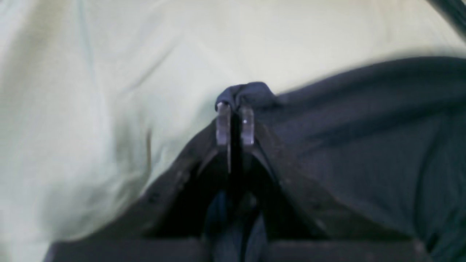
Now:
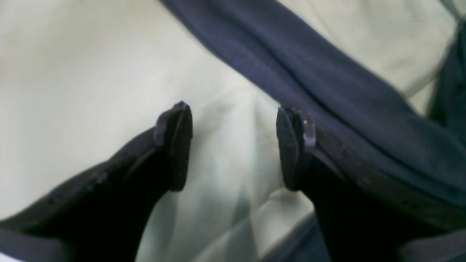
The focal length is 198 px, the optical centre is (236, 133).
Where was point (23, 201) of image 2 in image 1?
[283, 72]
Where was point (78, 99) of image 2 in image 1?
[317, 21]
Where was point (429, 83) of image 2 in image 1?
out of view
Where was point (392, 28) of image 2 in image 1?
out of view
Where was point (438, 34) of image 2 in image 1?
out of view
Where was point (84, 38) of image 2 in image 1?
out of view
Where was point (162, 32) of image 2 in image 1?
out of view
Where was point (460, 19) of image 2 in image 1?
out of view
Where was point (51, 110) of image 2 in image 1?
[300, 21]
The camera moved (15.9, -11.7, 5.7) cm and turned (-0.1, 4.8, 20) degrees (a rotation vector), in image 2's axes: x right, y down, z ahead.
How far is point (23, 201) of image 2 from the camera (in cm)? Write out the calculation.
Match in image 1: (283, 72)
Lens distortion: too large to triangulate
Depth by eye: about 13.8 cm
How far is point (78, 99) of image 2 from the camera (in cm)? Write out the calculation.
Match in image 1: (317, 21)
Lens distortion: small
With the camera's turn undone = (317, 21) rotated by (0.1, -4.8, -20) degrees = (257, 5)
Parallax in x = 257 - 78 = 179 px
Pixels from centre = 257 - 236 = 21 px
Depth = (focal length * move right - pixels from centre * move ahead) / parallax = (198 * 15.9 - 21 * 5.7) / 179 = (3148.2 - 119.7) / 179 = 3028.5 / 179 = 16.9 cm
